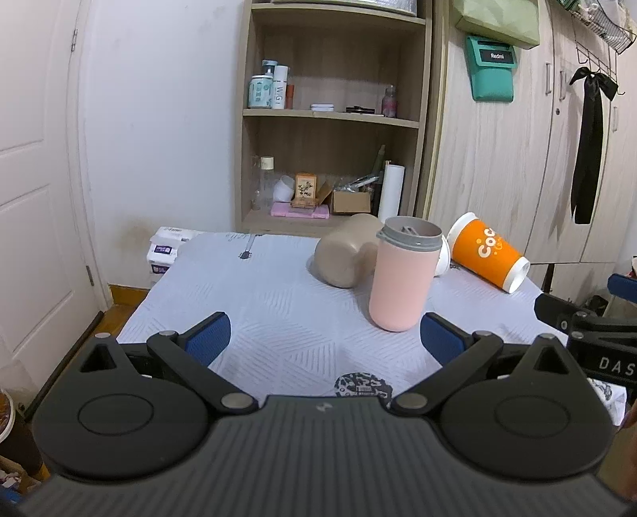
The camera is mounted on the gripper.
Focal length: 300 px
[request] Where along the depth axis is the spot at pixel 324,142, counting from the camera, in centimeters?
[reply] About 96.9 centimeters.
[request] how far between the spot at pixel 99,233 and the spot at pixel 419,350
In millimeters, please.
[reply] About 1466 millimeters, straight-line.
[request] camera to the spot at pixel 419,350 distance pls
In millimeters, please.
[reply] Somewhere near 278 millimeters.
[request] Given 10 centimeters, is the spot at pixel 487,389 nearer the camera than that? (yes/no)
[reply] yes
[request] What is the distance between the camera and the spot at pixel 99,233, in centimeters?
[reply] 114.0 centimeters from the camera.
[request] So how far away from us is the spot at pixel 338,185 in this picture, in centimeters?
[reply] Approximately 94.0 centimeters.
